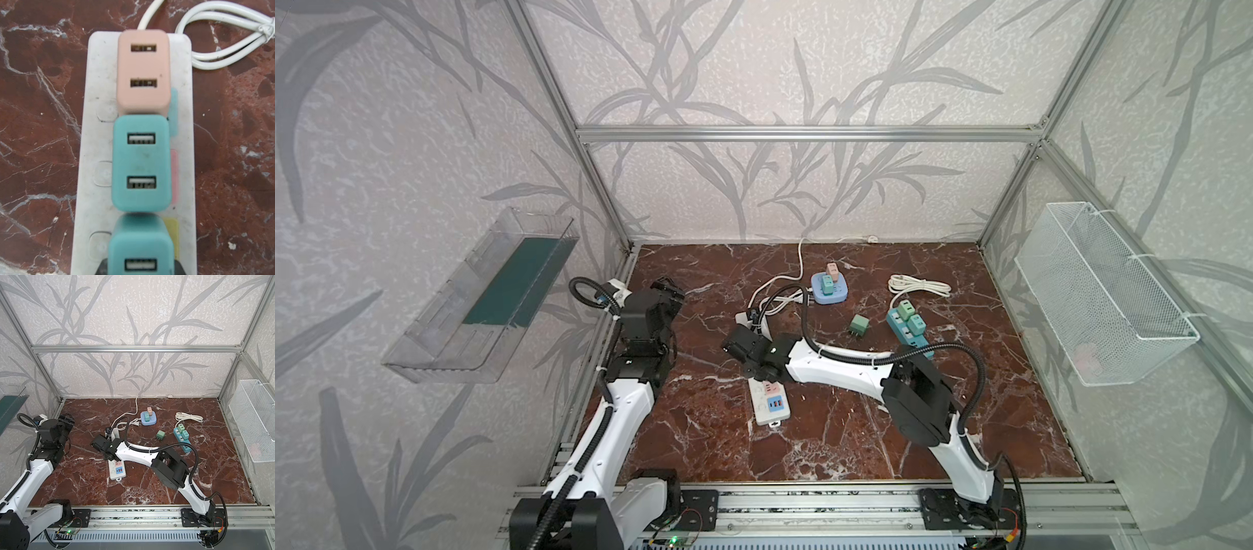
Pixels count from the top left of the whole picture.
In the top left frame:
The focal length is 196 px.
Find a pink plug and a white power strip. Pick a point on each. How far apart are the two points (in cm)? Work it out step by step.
Pink plug: at (144, 73), depth ≈ 9.2 cm
White power strip: at (91, 150), depth ≈ 13.2 cm
Gap in the image plane ≈ 4.8 cm
Depth gap = 13.2 - 9.2 = 4.0 cm
Distance = sqrt(gap in the image plane^2 + depth gap^2) = sqrt(4.8^2 + 4.0^2) = 6.2 cm
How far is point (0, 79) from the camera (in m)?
0.175
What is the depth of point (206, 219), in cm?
15.4
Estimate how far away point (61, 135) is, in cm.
16.6
